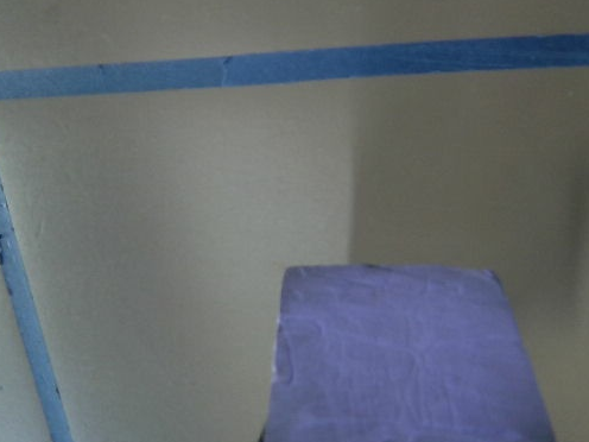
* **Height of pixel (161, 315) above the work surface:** 0.0 inches
